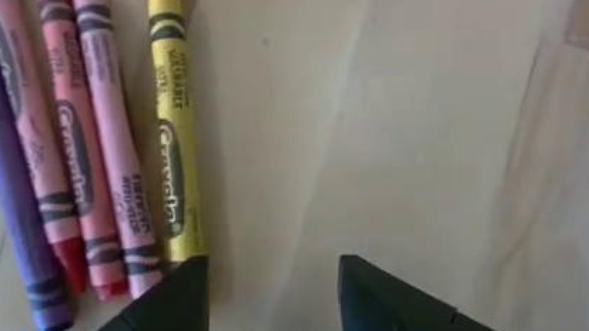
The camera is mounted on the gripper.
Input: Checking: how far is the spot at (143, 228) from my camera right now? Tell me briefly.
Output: It's about 4.2 inches away.
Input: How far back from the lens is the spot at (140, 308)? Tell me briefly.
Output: 2.8 inches.
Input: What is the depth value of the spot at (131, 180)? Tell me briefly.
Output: Maybe 4.3 inches.
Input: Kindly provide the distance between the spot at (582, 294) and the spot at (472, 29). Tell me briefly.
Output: Around 2.9 inches.
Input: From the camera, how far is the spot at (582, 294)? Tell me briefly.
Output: About 4.9 inches.
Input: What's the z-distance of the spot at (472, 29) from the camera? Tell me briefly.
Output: Around 5.1 inches.
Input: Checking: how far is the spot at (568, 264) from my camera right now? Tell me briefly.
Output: The camera is 4.9 inches from the spot at (568, 264).
